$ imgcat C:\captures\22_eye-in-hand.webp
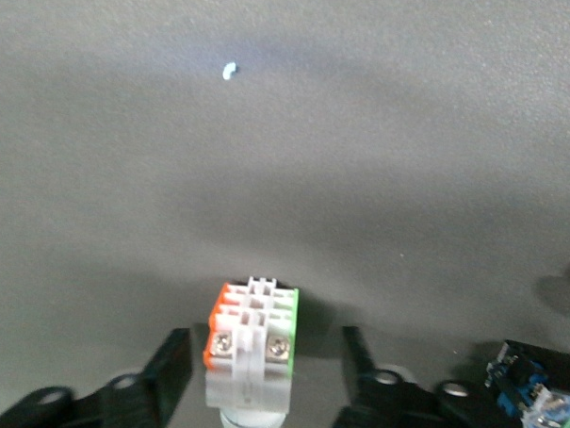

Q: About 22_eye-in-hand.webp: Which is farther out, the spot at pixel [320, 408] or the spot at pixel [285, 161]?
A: spot at pixel [320, 408]
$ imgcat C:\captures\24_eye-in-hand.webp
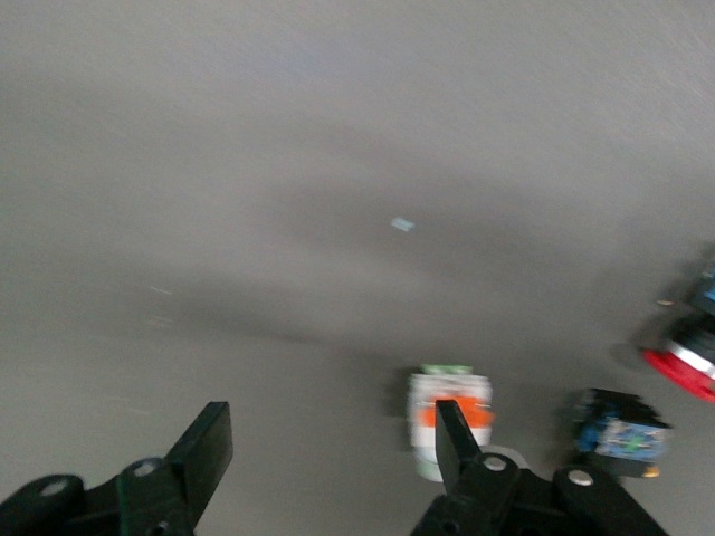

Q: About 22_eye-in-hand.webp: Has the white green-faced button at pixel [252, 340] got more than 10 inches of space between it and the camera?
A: no
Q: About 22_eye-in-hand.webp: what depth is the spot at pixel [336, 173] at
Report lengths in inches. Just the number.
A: 5.2
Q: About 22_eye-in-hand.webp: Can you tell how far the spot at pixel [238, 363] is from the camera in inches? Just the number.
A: 4.5
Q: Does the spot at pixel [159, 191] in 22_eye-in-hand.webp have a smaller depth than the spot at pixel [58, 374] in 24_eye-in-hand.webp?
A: yes
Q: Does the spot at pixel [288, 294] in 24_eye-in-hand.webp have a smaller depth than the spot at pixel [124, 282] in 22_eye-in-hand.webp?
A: no
